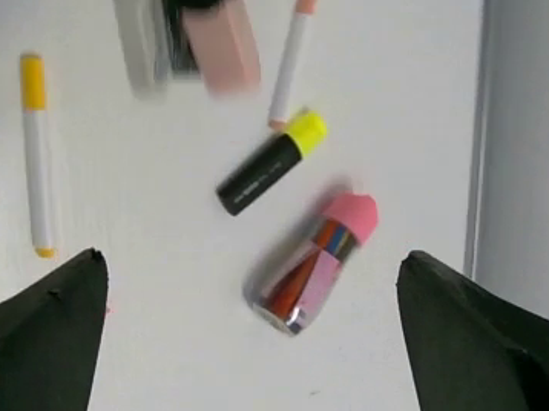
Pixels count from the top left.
Can you tell me the distance from the gripper's fingers to the yellow-ended pen seen at 32,69 in metres? -> approximately 0.256 m
